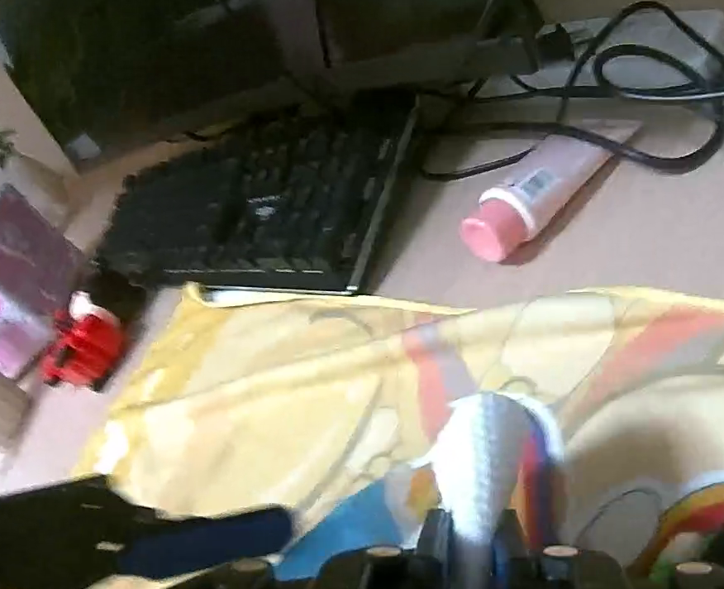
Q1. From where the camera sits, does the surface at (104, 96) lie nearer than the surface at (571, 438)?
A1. No.

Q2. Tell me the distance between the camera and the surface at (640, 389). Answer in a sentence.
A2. The depth is 21.2 cm.

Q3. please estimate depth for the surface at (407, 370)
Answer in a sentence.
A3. It's about 28.9 cm away.

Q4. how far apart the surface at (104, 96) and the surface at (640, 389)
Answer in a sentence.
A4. It comes to 54.7 cm.

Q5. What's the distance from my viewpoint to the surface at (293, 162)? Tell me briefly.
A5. 41.6 cm.

